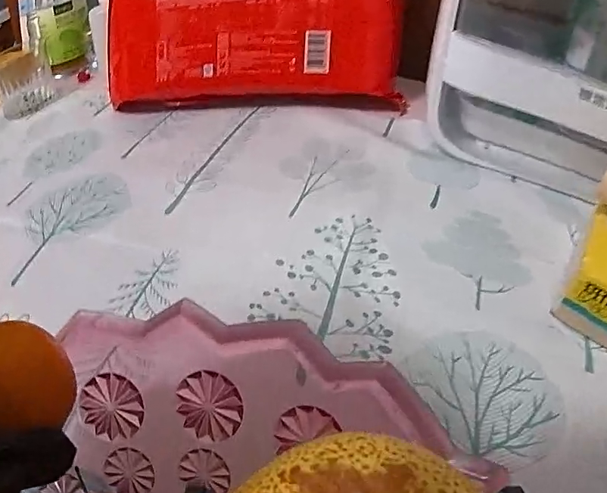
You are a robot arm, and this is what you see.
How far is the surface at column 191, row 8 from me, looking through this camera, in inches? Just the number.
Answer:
15.5
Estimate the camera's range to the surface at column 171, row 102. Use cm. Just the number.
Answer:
44.9
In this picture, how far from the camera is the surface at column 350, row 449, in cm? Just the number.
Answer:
9.3
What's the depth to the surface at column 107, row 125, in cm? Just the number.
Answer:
44.7
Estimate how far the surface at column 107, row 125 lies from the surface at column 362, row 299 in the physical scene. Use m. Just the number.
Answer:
0.341
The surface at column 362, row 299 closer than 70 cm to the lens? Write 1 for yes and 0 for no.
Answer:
1
